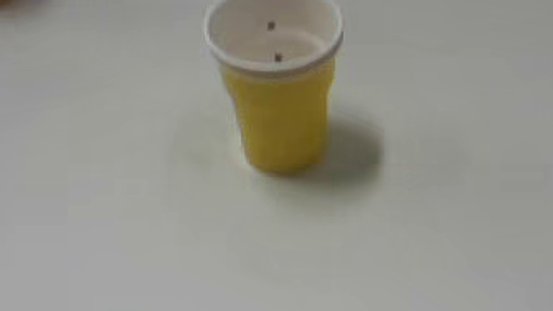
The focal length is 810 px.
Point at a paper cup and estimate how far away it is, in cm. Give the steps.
Location: (276, 96)
Opposite edges: (222, 78), (332, 78)
Size in pixels = 332 - 222 = 110 px
Physical size: about 5.6 cm
Distance = focal length * physical size / size in pixels = 810 * 5.6 / 110 = 41.2 cm
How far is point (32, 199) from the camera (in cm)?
44.5
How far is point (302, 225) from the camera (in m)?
0.436
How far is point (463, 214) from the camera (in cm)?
44.4
